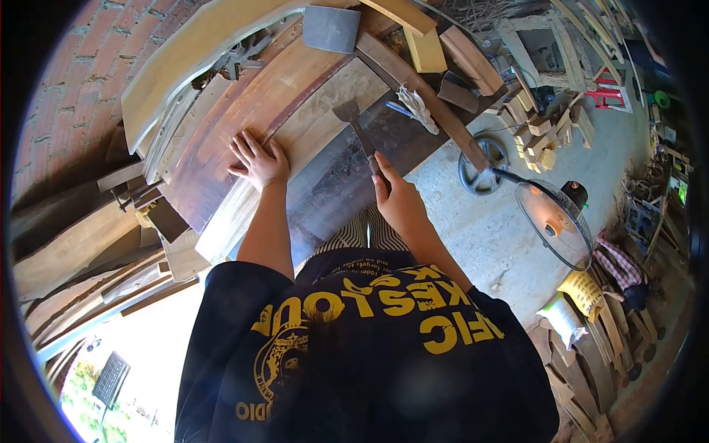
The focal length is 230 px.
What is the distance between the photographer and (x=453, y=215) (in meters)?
1.43

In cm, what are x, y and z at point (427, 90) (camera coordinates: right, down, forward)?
(15.1, -28.4, 41.2)

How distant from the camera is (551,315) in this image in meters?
1.85

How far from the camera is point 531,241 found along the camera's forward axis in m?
1.59

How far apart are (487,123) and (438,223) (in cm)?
74.3

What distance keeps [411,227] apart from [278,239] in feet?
0.71

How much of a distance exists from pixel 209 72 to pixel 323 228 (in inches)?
19.70

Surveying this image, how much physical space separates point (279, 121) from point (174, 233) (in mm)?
642

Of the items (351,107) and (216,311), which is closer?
(216,311)

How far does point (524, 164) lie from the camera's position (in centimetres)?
129.5

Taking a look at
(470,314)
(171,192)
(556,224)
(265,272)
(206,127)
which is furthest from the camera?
(556,224)

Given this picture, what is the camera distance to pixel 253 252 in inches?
11.37

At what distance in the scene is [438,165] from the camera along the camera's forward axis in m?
1.28

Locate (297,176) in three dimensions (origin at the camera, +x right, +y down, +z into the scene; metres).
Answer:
(-0.135, -0.106, 0.501)

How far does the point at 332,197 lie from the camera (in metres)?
0.53

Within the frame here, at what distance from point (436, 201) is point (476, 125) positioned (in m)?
0.56

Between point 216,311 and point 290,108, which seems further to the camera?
point 290,108

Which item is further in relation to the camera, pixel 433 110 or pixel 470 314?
pixel 433 110

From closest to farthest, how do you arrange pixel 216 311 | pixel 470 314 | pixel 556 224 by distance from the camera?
pixel 216 311 → pixel 470 314 → pixel 556 224

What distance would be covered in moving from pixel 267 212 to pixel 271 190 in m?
0.06

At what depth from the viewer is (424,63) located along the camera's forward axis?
1.202 feet

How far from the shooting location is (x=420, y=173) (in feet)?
4.22

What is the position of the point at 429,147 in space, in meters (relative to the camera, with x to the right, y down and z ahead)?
(0.169, -0.174, 0.486)
